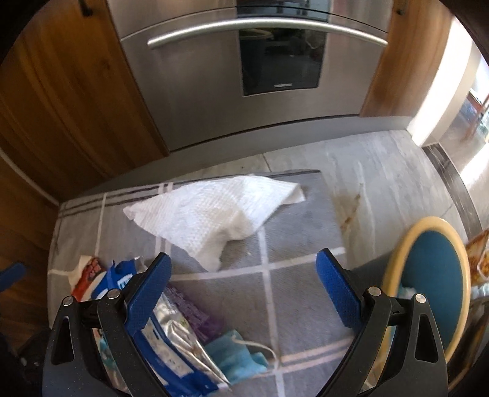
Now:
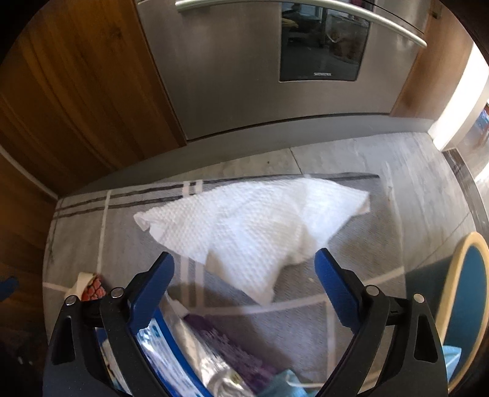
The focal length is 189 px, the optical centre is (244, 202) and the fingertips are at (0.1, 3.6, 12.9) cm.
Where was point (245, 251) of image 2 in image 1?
[190, 226]
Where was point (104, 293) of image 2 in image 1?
[99, 269]
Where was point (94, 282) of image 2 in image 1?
[92, 262]
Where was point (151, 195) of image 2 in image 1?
[136, 195]
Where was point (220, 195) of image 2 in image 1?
[183, 191]
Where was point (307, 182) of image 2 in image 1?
[244, 178]
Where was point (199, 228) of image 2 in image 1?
[168, 216]
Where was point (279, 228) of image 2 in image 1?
[217, 211]
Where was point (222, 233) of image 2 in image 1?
[179, 216]
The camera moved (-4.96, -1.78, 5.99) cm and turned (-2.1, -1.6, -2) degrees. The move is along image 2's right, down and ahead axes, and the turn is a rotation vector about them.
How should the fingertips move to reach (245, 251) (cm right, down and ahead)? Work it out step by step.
In image 1: (190, 226)
Lens distortion: small
Corrected for the turn = (190, 226) rotated by (2.1, 1.6, 2) degrees = (195, 217)
Shift in x = 195 − 245 = -50 px
Pixels from centre = 195 − 244 = -49 px
Depth = (focal length × move right − pixels from centre × move ahead) ÷ shift = (189 × (-4.96) − (-49) × 5.99) ÷ (-50) = (-937.44 − (-293.51)) ÷ (-50) = -643.93 ÷ (-50) = 12.9 cm
Right of the camera ≈ 0.0 cm
Down from the camera ≈ 3.5 cm
Offset = (right, down, depth) − fingertips = (0.0, 3.5, 12.9) − (0.1, 3.6, 12.9) = (-0.1, -0.1, 0.0) cm
Between the fingers? yes
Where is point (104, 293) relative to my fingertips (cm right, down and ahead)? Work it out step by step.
In image 1: (99, 269)
Lens distortion: too large to triangulate
Depth by eye ≈ 13.9 cm
Right of the camera ≈ -14.7 cm
Down from the camera ≈ 9.6 cm
Offset = (right, down, depth) − fingertips = (-14.7, 9.6, 13.9) − (0.1, 3.6, 12.9) = (-14.8, 6.0, 1.0) cm
Between the fingers? no
